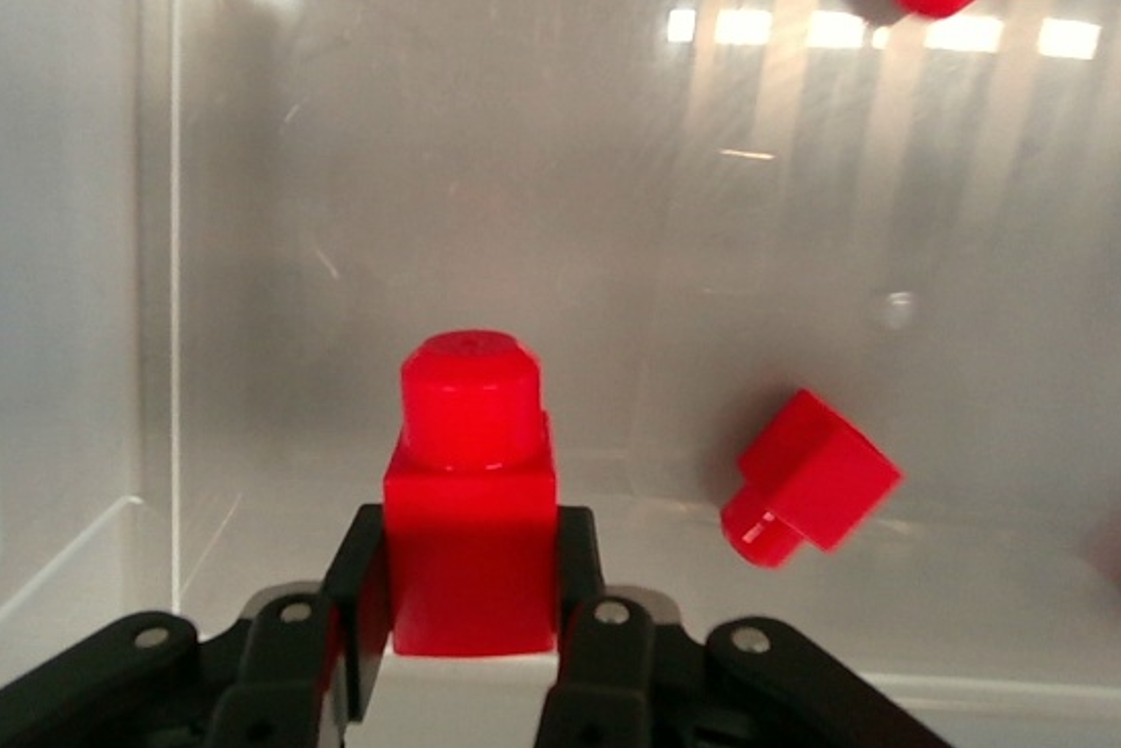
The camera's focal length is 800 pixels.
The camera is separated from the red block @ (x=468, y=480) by fourteen centimetres.
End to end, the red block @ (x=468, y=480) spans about six centimetres.
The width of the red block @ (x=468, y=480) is three centimetres.
